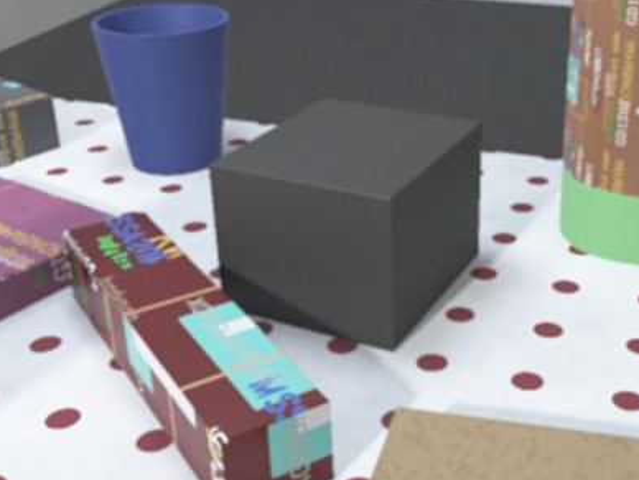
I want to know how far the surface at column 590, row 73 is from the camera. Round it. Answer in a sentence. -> The scene depth at the surface at column 590, row 73 is 0.47 metres.
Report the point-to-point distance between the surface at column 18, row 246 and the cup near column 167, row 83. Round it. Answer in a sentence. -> The vector from the surface at column 18, row 246 to the cup near column 167, row 83 has a length of 0.15 metres.
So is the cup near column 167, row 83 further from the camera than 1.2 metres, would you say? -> No.
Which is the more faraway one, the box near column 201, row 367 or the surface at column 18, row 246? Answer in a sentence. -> Of the pair the box near column 201, row 367 and the surface at column 18, row 246, the one farther out is the surface at column 18, row 246.
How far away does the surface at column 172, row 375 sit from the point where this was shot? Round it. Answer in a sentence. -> From the lens, the surface at column 172, row 375 is about 0.37 metres away.
